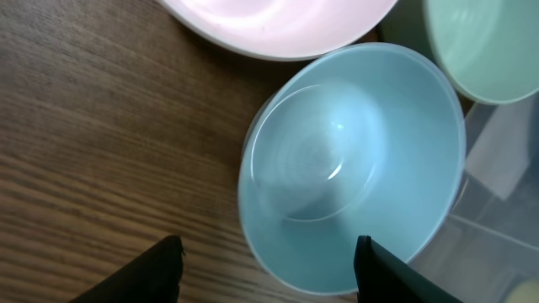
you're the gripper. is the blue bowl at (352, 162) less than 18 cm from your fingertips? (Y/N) Y
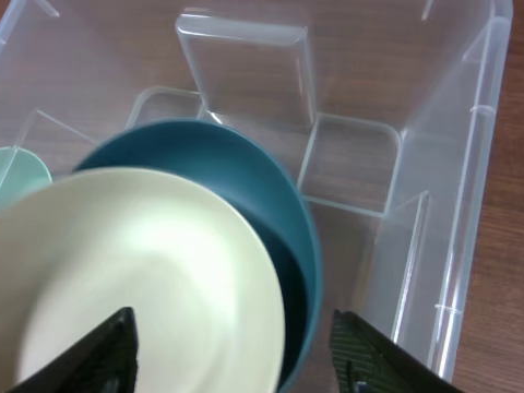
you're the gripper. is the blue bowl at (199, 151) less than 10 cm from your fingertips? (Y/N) N
